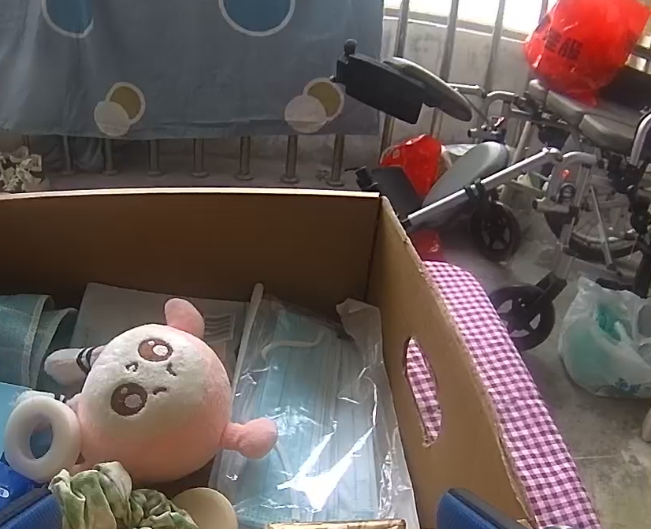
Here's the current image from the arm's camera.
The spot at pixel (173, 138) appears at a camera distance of 184.9 centimeters.
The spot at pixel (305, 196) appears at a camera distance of 42.9 centimeters.
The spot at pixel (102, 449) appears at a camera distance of 29.4 centimeters.
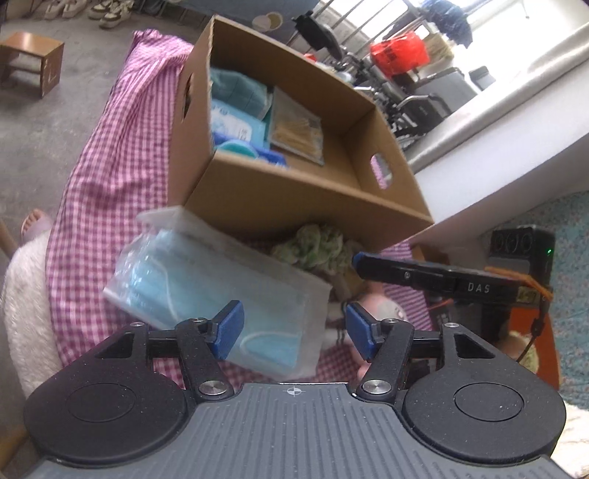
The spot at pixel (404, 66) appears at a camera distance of 124.9 centimeters.
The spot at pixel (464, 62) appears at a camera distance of 148.1 centimeters.
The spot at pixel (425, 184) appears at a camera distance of 118.7 centimeters.
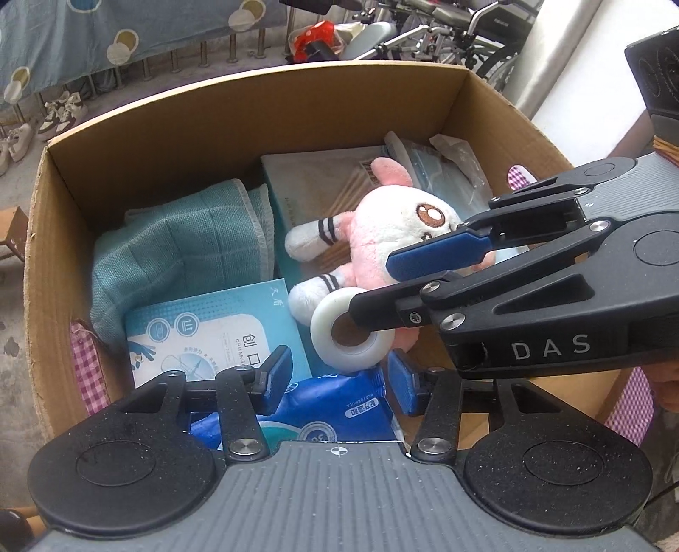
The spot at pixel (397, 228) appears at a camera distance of 18.7 centimeters.
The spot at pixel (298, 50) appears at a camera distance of 109.4 centimeters.
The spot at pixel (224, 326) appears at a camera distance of 18.5 centimeters.
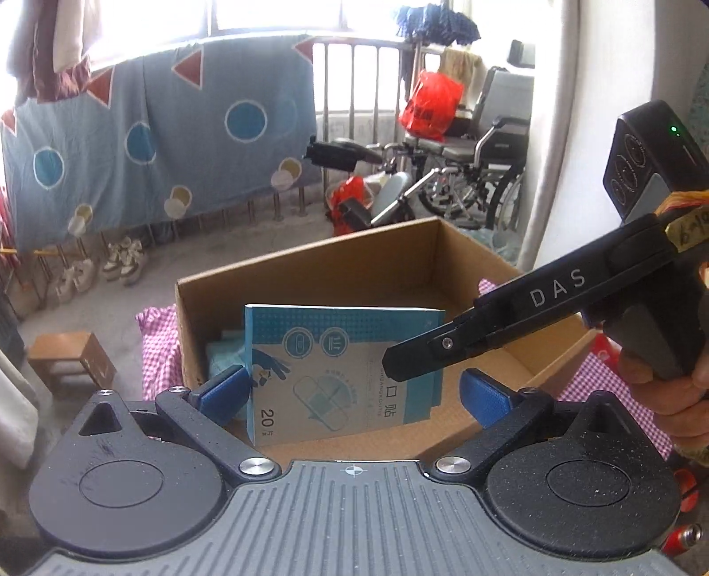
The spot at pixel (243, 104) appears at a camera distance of 137.0 centimeters.
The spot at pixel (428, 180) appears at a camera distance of 113.7 centimeters.
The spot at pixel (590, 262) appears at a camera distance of 10.2 centimeters.
